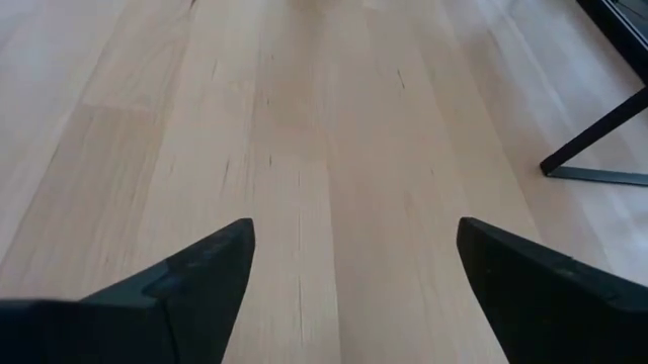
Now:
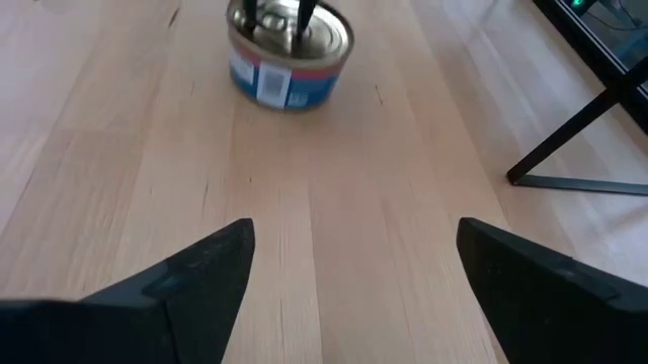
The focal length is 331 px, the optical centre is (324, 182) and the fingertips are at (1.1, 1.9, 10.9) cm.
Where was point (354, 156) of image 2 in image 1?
[374, 141]
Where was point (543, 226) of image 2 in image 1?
[572, 220]
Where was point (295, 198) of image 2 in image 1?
[313, 182]
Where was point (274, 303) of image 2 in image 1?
[292, 287]
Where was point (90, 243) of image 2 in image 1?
[113, 217]
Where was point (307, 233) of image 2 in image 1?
[325, 217]
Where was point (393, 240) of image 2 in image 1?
[412, 228]
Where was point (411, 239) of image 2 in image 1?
[431, 227]
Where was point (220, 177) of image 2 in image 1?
[240, 158]
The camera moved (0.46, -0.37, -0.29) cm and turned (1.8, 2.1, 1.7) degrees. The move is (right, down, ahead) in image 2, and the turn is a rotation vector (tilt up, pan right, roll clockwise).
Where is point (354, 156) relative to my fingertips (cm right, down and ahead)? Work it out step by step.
Same point in image 1: (374, 141)
Lens distortion: small
With the camera's turn undone = (374, 141) rotated by (-1.8, -2.1, -1.7) degrees = (360, 150)
Shift in x = 360 - 354 = 6 px, too small to triangulate
Estimated depth: about 22.5 cm
Right of the camera = (x - centre x) * depth / focal length = (354 - 324) * 22.5 / 331 = 2.0 cm
Down from the camera = (y - centre y) * depth / focal length = (156 - 182) * 22.5 / 331 = -1.8 cm
Offset = (right, down, depth) - fingertips = (2.0, -1.8, 22.5) - (1.1, 1.9, 10.9) = (0.9, -3.7, 11.6) cm
Between the fingers? no
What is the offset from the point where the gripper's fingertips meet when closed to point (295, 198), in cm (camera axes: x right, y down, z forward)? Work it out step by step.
Same point in image 1: (313, 182)
Lens distortion: small
With the camera's turn undone = (313, 182) rotated by (-1.8, -2.1, -1.7) degrees = (301, 193)
Shift in x = 301 - 295 = 6 px, too small to triangulate
Estimated depth: about 19.4 cm
Right of the camera = (x - centre x) * depth / focal length = (295 - 324) * 19.4 / 331 = -1.7 cm
Down from the camera = (y - centre y) * depth / focal length = (198 - 182) * 19.4 / 331 = 0.9 cm
Offset = (right, down, depth) - fingertips = (-1.7, 0.9, 19.4) - (1.1, 1.9, 10.9) = (-2.8, -1.0, 8.5) cm
Between the fingers? no
